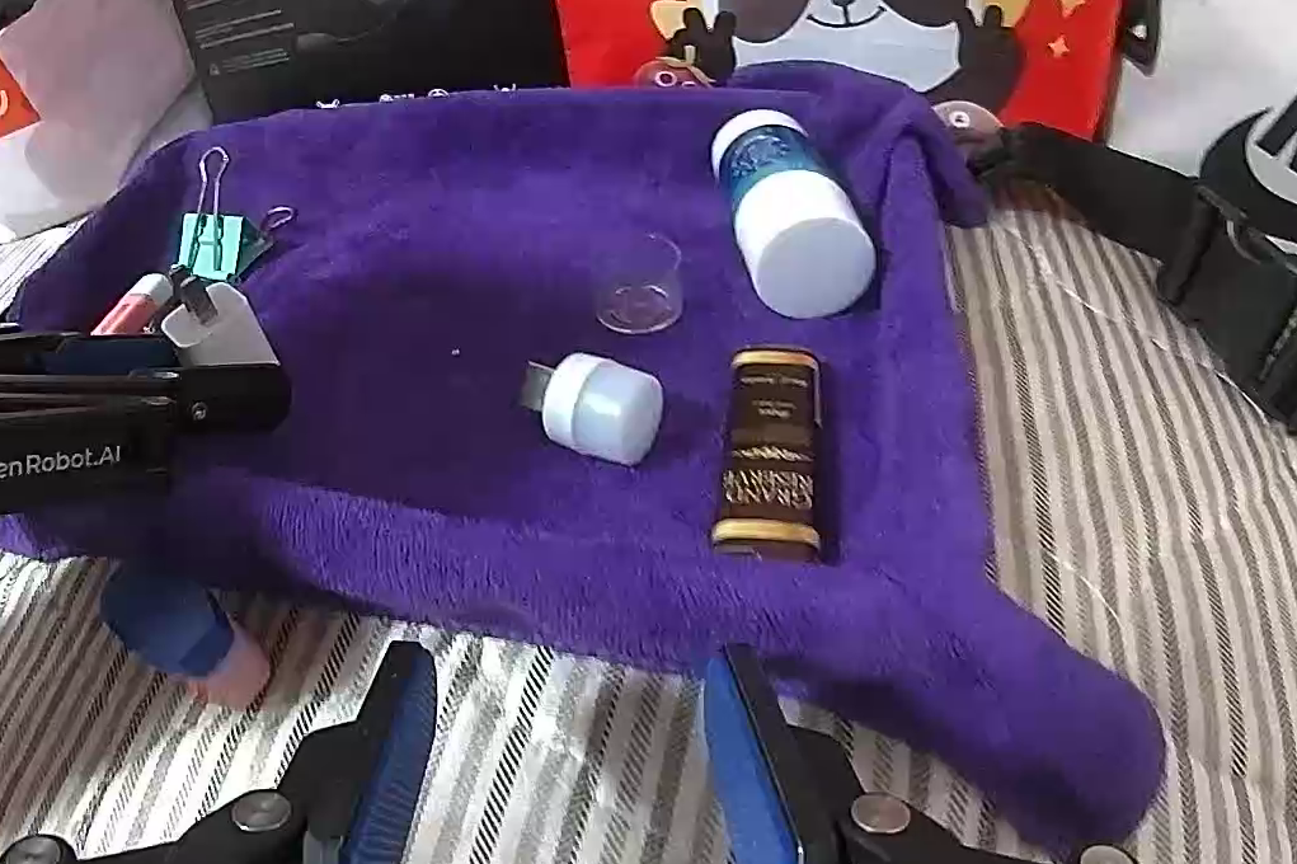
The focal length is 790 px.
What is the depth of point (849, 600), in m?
0.121
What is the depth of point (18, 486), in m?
0.121
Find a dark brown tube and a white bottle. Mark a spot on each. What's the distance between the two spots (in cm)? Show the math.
Dark brown tube: pixel (776, 384), depth ≈ 18.8 cm
White bottle: pixel (811, 257), depth ≈ 20.1 cm
Gap across the image ≈ 3.9 cm
Depth gap = 20.1 − 18.8 = 1.3 cm
Straight-line distance = √(gap across the image² + depth gap²) = √(3.9² + 1.3²) = 4.1 cm
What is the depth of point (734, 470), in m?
0.173
